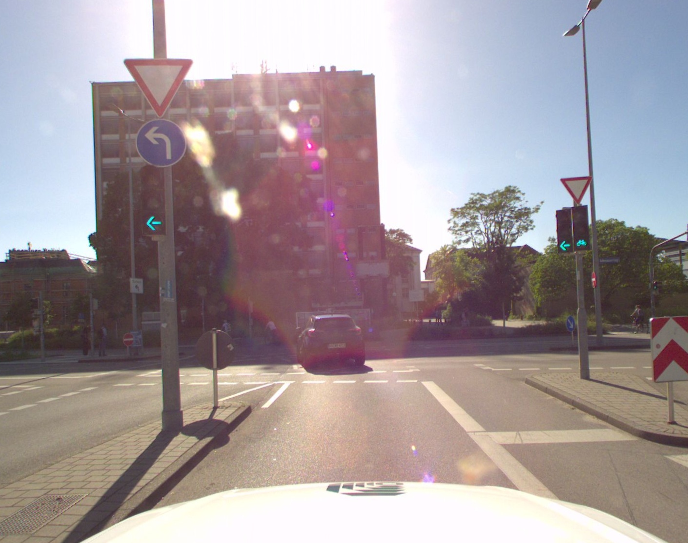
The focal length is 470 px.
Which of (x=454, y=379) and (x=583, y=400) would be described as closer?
(x=583, y=400)

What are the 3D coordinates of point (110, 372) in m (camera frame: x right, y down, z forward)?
(-7.57, 3.26, 15.38)

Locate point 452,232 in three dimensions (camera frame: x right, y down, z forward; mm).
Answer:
(14787, -5150, 63643)

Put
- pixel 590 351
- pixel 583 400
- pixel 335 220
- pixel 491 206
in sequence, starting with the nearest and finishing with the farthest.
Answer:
pixel 583 400
pixel 590 351
pixel 491 206
pixel 335 220

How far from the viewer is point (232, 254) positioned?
43.4 meters

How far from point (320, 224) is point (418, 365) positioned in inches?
2410

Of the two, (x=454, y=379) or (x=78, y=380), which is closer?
(x=454, y=379)

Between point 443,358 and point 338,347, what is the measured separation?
381 cm

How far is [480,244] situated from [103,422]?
62103 mm

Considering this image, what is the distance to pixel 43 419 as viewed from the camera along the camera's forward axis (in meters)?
7.61

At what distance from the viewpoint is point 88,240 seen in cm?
4414

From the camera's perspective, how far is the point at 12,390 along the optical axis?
456 inches

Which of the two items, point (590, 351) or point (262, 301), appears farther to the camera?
point (262, 301)

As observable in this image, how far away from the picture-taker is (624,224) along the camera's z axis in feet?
117

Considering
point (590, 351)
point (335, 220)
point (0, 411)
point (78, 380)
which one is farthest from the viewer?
point (335, 220)

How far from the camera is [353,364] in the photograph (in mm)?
14072

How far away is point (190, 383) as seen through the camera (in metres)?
11.0

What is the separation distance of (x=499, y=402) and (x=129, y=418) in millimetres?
5708

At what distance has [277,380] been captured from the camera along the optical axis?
10.9m

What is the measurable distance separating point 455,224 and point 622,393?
184ft

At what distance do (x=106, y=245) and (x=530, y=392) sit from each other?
44.3 meters

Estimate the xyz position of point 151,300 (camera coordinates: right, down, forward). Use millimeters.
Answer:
(-18733, 2898, 46466)

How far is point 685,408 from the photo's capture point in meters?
5.76
